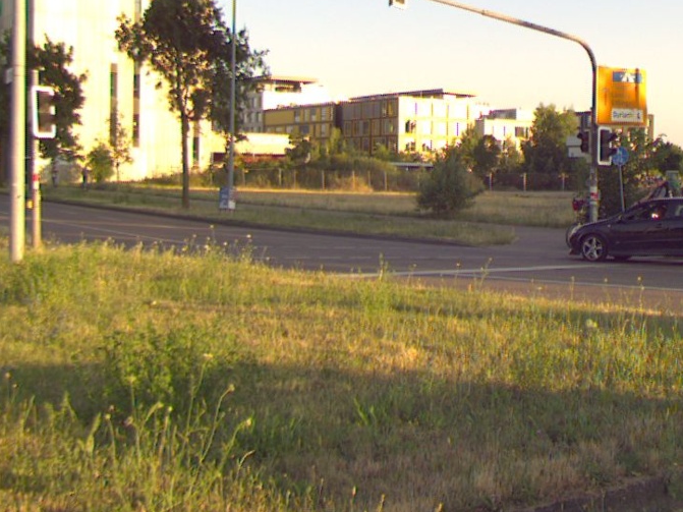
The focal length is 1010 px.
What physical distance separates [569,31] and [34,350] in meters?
19.9

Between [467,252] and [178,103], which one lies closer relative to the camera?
[467,252]

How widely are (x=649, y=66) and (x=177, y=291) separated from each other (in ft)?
58.5

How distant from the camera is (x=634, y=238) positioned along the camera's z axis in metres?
21.3

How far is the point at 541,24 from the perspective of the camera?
79.4ft

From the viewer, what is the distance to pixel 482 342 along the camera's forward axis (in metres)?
7.96

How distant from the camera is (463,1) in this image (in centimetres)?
2274

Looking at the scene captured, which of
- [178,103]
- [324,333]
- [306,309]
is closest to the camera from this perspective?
[324,333]

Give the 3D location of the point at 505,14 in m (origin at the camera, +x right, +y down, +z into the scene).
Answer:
(3.93, -5.53, 23.53)

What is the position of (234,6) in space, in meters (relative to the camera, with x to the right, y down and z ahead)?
(-4.27, -9.89, 41.81)

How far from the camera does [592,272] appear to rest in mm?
17594

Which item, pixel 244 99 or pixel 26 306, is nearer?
pixel 26 306

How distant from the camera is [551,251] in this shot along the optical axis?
24.2 m

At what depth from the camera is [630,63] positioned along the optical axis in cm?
2564

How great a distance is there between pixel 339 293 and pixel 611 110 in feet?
53.7

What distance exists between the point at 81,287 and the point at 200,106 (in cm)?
3305

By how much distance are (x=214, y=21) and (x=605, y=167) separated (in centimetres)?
1932

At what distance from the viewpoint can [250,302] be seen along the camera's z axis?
10493 mm

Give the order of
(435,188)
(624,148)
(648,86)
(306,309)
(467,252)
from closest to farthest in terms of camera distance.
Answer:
(306,309), (467,252), (648,86), (624,148), (435,188)

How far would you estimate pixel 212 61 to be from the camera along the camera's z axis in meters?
47.3

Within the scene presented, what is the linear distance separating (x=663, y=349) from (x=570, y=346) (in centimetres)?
74

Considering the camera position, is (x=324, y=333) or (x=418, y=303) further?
(x=418, y=303)

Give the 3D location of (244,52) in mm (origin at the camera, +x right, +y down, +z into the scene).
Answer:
(-4271, -8894, 46281)
